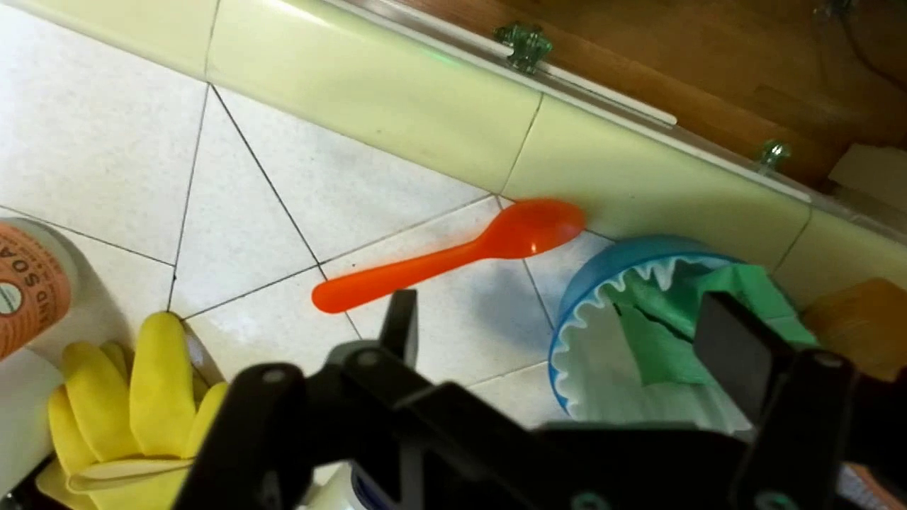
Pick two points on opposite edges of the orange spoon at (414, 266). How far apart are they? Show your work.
Physical size ≈ 15.8 cm
Edge pixels: (312, 302), (581, 209)
Size in pixels = √((581 - 312)² + (302 - 209)²) = 285 px
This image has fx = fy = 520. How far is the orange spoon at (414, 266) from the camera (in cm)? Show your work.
Distance from the camera = focal length × physical size / size in pixels = 520 × 15.8 / 285 = 28.8 cm
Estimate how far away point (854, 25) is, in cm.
109.1
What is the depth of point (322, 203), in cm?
27.9
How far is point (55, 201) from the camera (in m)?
0.28
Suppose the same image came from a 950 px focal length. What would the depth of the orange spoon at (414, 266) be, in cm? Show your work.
Distance from the camera = focal length × physical size / size in pixels = 950 × 15.8 / 285 = 52.7 cm
